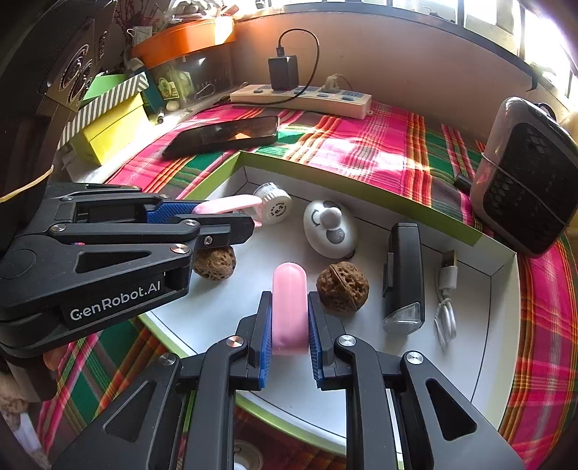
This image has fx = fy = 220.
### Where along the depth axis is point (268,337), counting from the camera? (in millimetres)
87 millimetres or so.

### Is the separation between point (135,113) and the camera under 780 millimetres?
Yes.

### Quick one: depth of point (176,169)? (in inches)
It's about 9 inches away.

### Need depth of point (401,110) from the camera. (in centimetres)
Depth: 32 centimetres.

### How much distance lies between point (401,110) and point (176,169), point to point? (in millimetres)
Close to 391 millimetres.

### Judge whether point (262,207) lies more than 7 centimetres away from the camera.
Yes.

